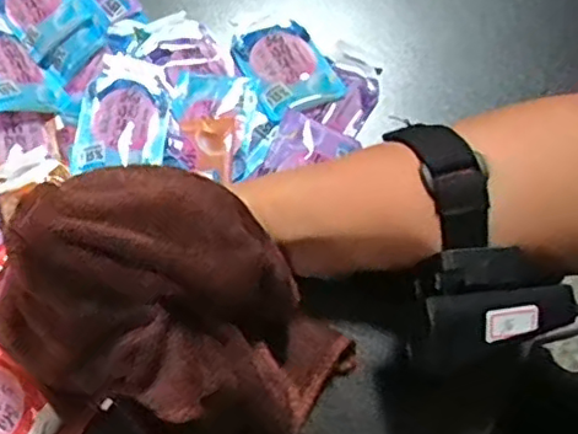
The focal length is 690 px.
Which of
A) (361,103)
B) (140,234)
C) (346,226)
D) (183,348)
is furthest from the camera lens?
(361,103)

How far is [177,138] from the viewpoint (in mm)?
370

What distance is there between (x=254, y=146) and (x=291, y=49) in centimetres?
7.0

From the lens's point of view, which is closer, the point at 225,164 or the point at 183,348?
the point at 183,348

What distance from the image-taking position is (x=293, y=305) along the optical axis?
1.034 feet

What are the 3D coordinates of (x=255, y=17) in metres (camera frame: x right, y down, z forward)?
(-0.021, -0.124, 0.424)

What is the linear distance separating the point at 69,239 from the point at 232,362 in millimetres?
92

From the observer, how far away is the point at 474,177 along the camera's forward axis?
321 millimetres

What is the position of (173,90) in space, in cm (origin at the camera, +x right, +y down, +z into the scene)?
(-6.6, -7.2, 38.5)

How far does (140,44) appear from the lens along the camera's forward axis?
0.399m

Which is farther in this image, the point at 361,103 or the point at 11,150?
the point at 361,103

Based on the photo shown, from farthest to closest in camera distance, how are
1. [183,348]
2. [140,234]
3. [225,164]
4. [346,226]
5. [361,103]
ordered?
[361,103] > [225,164] > [346,226] > [183,348] > [140,234]

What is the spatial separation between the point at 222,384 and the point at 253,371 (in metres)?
0.014

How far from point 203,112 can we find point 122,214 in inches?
5.43

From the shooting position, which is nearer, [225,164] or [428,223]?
[428,223]

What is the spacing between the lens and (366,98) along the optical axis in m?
0.400

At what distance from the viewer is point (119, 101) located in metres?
0.363

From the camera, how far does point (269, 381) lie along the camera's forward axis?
297 mm

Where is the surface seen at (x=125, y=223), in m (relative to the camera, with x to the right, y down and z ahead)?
(-0.062, 0.002, 0.254)

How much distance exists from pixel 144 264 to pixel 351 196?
10.7 cm

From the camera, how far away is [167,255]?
0.855 ft

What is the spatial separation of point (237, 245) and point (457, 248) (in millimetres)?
98

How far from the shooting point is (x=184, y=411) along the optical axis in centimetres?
27.6
